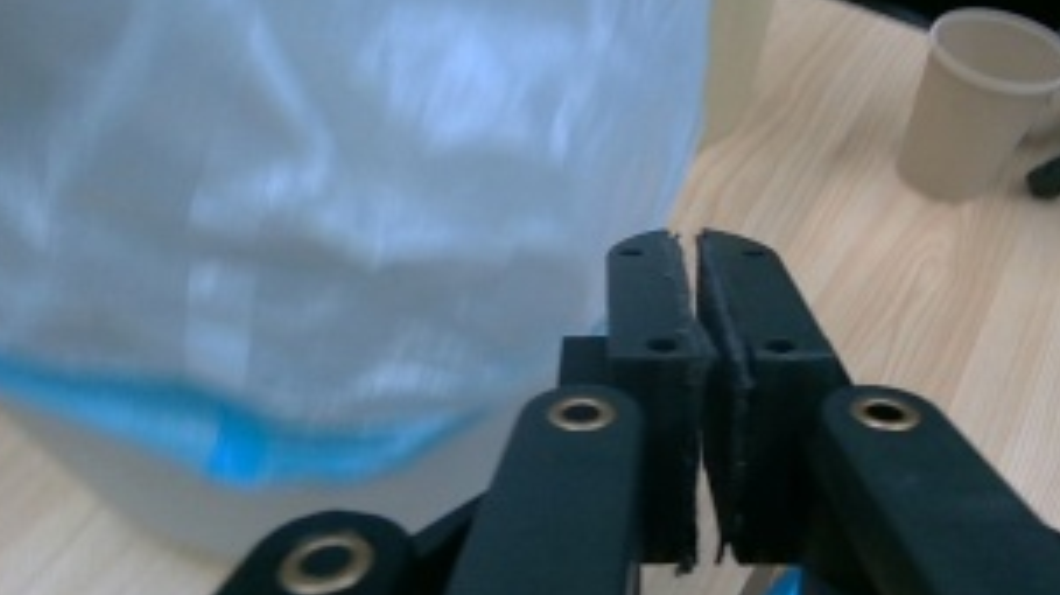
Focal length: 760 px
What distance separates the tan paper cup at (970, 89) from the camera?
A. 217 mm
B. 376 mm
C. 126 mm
B.
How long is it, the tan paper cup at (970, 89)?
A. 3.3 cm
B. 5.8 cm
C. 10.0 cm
C.
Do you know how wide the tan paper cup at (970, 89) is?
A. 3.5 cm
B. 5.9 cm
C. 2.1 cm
B.
